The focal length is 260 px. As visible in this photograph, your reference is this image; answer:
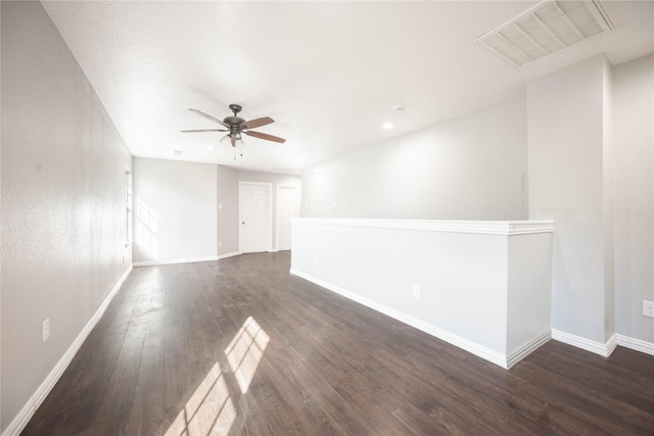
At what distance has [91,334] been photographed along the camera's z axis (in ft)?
8.34

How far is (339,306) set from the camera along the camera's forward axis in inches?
129

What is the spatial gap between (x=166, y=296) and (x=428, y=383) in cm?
359

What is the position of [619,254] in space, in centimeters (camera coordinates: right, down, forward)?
(267, 34, 234)

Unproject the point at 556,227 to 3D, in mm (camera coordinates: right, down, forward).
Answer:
(2162, 87, 2424)

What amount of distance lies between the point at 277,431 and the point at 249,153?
515cm

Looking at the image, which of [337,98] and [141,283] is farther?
[141,283]

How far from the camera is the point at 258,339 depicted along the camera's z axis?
2428 millimetres

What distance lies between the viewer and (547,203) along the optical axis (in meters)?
2.49

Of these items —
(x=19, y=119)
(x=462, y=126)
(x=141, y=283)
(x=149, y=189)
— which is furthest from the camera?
(x=149, y=189)

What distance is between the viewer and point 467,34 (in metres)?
1.97

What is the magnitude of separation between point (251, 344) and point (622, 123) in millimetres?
3928

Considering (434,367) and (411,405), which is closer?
(411,405)

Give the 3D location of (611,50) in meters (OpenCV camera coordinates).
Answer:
(2.40, -1.41, 2.17)

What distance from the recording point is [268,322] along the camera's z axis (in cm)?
282

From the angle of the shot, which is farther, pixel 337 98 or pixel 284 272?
pixel 284 272

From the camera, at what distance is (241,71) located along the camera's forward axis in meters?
2.46

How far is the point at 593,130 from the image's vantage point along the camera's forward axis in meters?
2.23

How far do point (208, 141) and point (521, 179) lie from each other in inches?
188

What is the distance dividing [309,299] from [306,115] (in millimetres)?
2542

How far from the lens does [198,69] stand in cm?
243

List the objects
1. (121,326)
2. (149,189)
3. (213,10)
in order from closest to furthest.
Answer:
1. (213,10)
2. (121,326)
3. (149,189)

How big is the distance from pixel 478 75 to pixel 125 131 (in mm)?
4998
